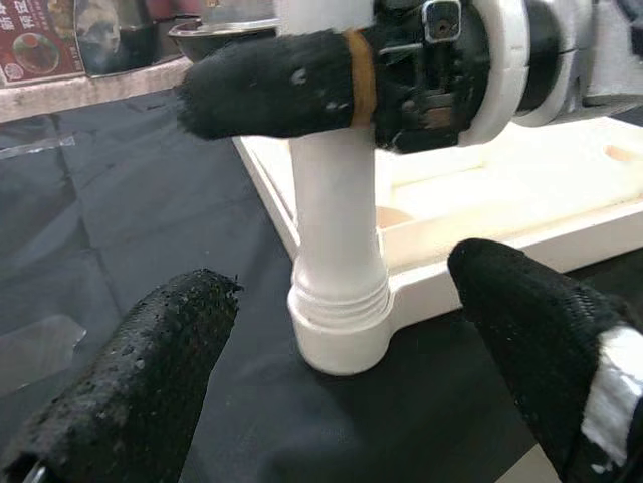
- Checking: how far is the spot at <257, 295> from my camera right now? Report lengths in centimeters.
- 28.6 centimeters
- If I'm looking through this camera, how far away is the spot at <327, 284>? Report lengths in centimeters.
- 20.0 centimeters
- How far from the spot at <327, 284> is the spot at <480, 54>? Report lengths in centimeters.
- 11.6 centimeters
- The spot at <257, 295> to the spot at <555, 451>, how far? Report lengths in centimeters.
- 23.3 centimeters
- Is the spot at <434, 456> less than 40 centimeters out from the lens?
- yes
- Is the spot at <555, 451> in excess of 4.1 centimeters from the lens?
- yes
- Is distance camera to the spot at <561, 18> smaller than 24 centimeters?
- yes
